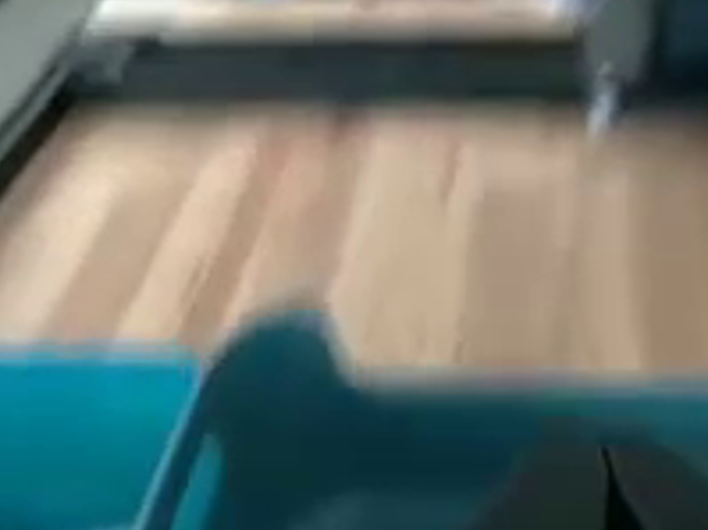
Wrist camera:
Depth of the surface at (161, 474) from the viewer? Reply in plain English.
The surface at (161, 474) sits about 314 millimetres away.

Determine whether the surface at (588, 55) is positioned farther from the camera than the surface at (48, 368). Write 1 for yes and 0 for no.
1

How far into the scene is the surface at (176, 168), counting from the camera? Reply in plain English.
636 millimetres or so.

Which of the surface at (503, 293) and the surface at (211, 218) is the camera farther from? Reply in plain English.
It's the surface at (211, 218).

From the camera's point of view, is the surface at (699, 257) more than 400 millimetres away? Write 1 for yes and 0 for no.
1

Any idea how far the surface at (503, 293) is from the surface at (161, 474)? Reply in plain English.
Roughly 232 millimetres.

